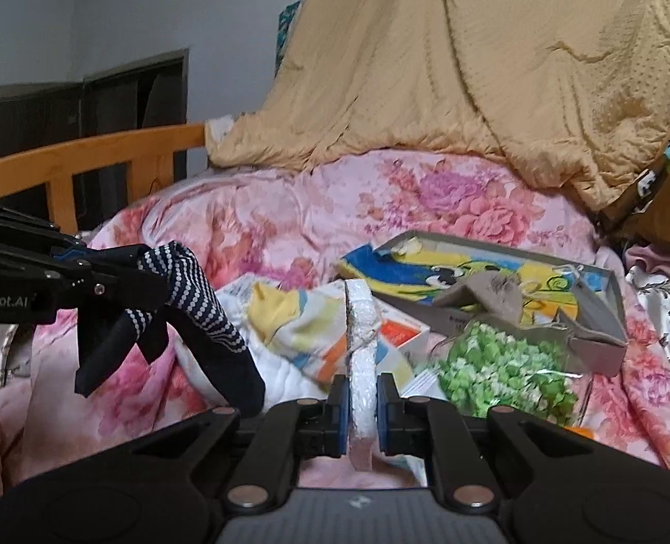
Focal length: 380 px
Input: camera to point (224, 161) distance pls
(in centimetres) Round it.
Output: approximately 83 centimetres
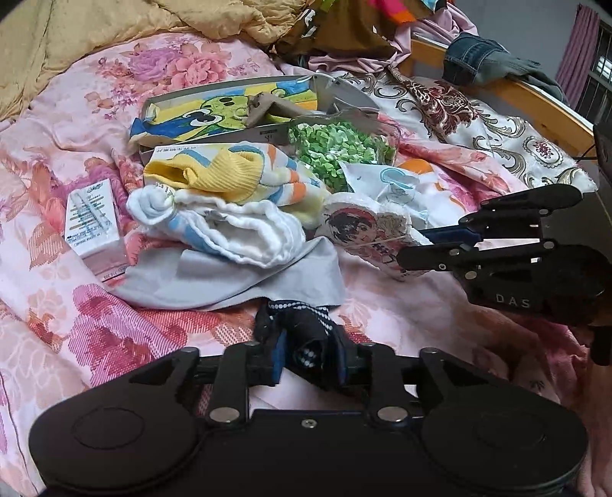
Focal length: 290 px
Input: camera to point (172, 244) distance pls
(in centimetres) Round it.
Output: approximately 19 centimetres
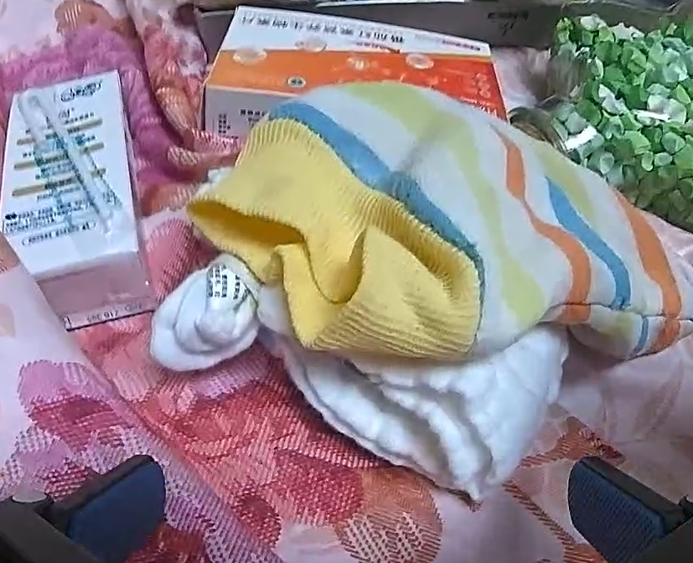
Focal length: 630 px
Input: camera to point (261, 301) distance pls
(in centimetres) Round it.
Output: approximately 17 centimetres
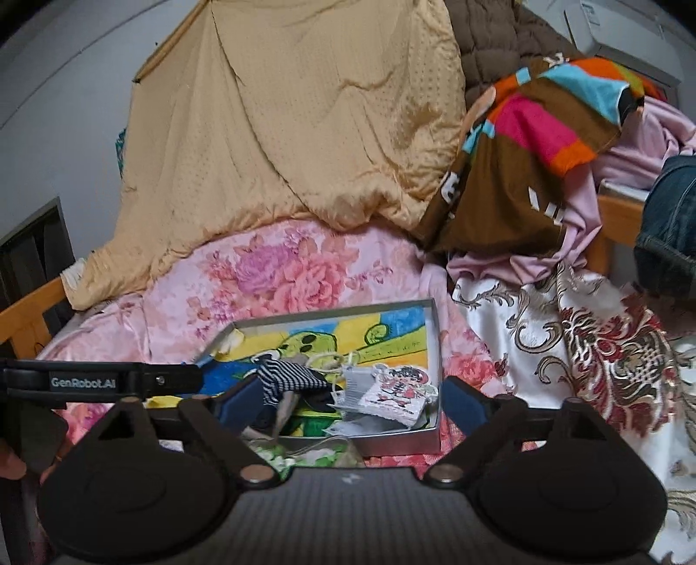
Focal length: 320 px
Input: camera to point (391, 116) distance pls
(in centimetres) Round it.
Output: approximately 75 centimetres
